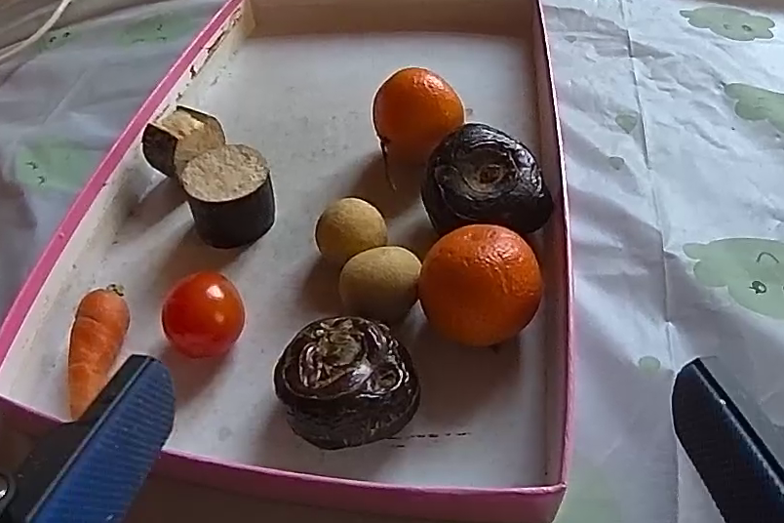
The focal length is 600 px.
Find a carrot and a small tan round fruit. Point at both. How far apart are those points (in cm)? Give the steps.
Carrot: at (98, 328), depth ≈ 18.5 cm
Small tan round fruit: at (348, 226), depth ≈ 21.1 cm
Difference in the image plane ≈ 9.4 cm
Depth difference = 21.1 - 18.5 = 2.6 cm
Total distance = sqrt(difference in the image plane^2 + depth difference^2) = sqrt(9.4^2 + 2.6^2) = 9.8 cm
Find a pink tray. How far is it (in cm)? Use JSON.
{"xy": [289, 63], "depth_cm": 33.7}
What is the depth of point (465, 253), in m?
0.180
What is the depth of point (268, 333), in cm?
20.2
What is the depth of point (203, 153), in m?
0.235
